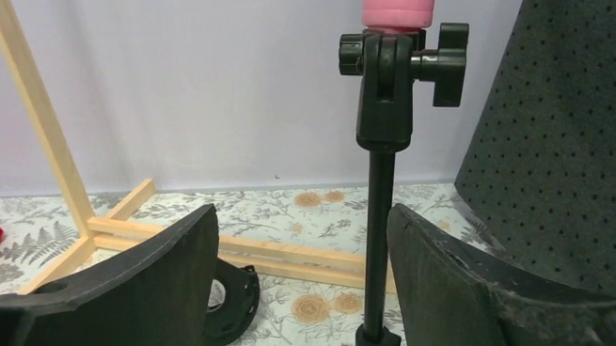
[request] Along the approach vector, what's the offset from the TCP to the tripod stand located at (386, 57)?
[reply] About 3.9 centimeters along the axis.
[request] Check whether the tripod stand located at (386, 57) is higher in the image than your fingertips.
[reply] Yes.
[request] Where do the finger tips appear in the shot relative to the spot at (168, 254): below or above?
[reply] The finger tips appear above the spot at (168, 254) in the shot.
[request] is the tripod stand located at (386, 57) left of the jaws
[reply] no
